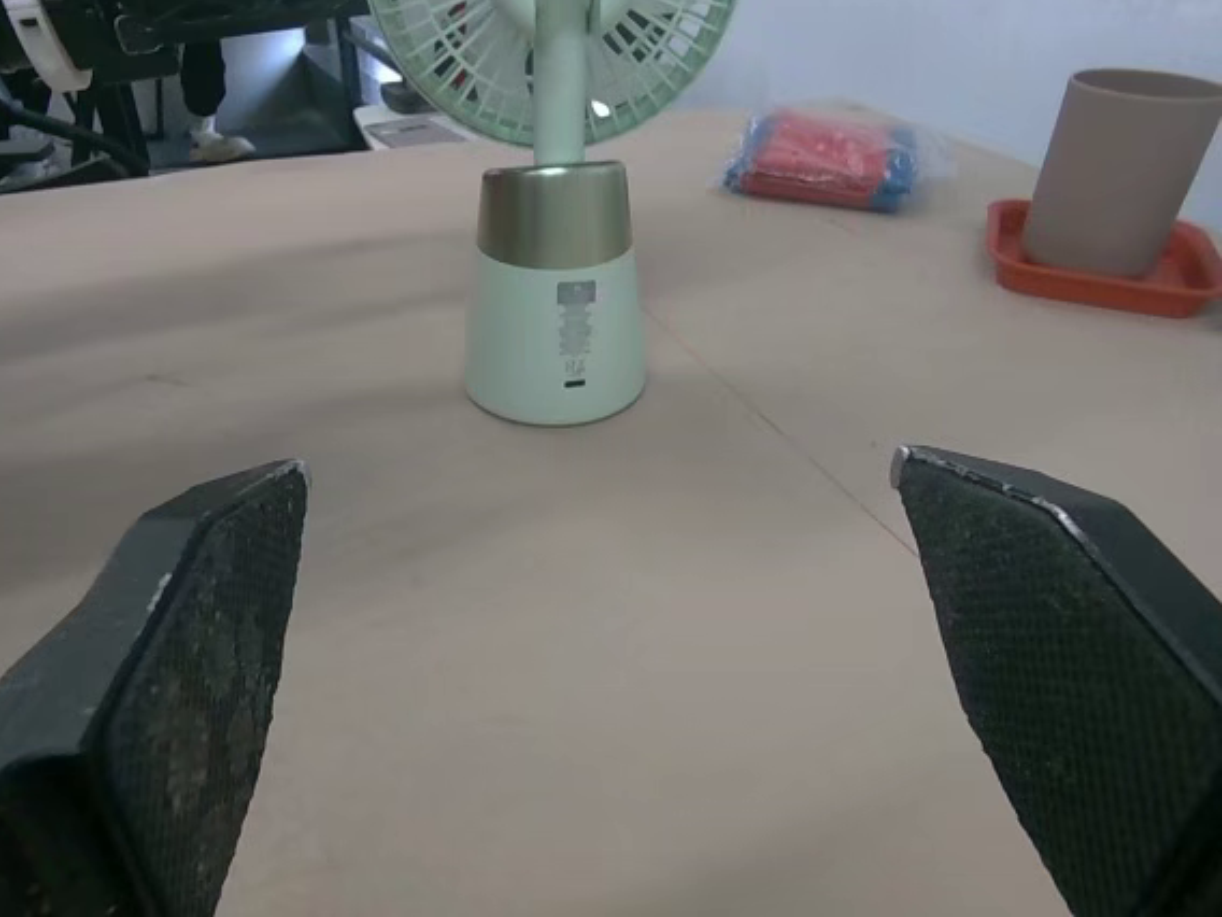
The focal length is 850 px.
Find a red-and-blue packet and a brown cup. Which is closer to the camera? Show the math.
Red-and-blue packet: at (822, 158), depth ≈ 56.1 cm
Brown cup: at (1128, 162), depth ≈ 41.1 cm
Depths: 41.1 < 56.1
Answer: brown cup
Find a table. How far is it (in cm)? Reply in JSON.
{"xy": [489, 616], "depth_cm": 25.8}
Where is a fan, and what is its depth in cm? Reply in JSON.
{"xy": [564, 162], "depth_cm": 30.6}
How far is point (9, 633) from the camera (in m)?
0.254
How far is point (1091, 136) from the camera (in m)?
0.418
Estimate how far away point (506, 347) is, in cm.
33.5
